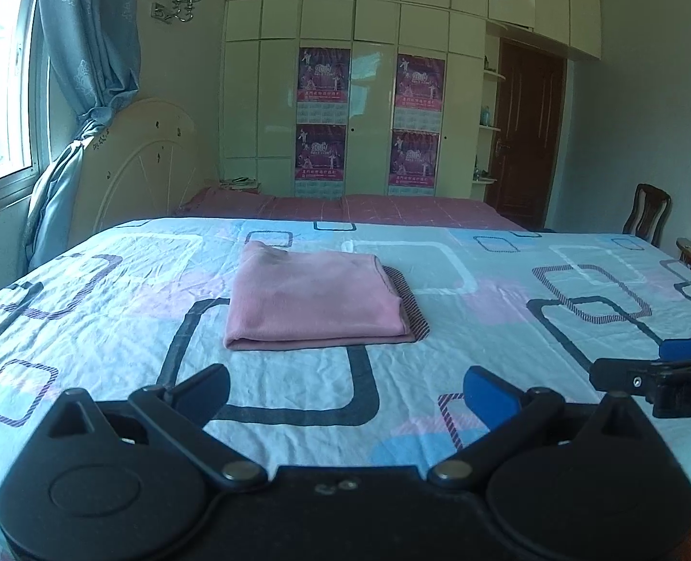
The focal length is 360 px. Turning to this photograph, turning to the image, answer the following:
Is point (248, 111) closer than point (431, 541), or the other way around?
point (431, 541)

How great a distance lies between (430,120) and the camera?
2.62 m

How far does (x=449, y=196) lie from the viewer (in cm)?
290.7

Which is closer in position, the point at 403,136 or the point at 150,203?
the point at 150,203

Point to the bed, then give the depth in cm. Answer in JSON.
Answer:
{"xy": [502, 322], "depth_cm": 53.1}

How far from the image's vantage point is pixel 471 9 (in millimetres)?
2170

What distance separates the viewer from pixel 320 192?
2.82m

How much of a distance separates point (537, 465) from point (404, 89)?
2.91 m

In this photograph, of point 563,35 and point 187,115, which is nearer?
point 187,115

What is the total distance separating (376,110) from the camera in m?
2.57

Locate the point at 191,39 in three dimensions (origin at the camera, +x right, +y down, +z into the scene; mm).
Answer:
(-929, -1446, 1652)

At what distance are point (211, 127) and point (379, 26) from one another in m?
1.49

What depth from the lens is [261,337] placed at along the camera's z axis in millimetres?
440

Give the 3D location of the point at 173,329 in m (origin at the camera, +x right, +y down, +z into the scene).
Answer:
(-0.239, 0.067, 0.455)

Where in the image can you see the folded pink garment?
(316, 295)

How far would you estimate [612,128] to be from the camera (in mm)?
2390

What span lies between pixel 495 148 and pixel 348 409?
3.49 meters

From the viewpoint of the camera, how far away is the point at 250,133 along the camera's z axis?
101.07 inches

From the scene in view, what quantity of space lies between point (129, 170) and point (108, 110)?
1.075ft
